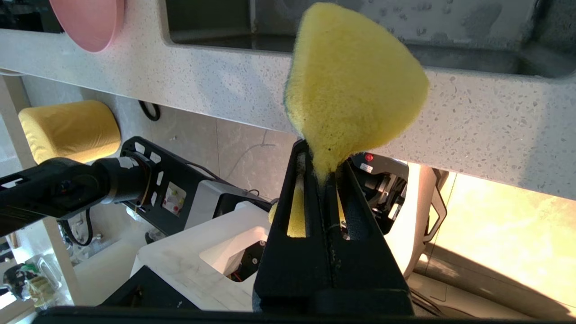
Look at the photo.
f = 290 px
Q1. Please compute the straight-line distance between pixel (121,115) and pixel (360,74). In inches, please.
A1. ~90.4 in

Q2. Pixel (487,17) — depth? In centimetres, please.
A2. ~40.4 cm

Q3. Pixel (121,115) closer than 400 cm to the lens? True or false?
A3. true

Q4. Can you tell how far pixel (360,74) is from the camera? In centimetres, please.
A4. ~10.3 cm

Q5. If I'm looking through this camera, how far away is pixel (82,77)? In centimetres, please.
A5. ~59.0 cm

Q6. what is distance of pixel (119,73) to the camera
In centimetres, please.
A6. ~52.6 cm

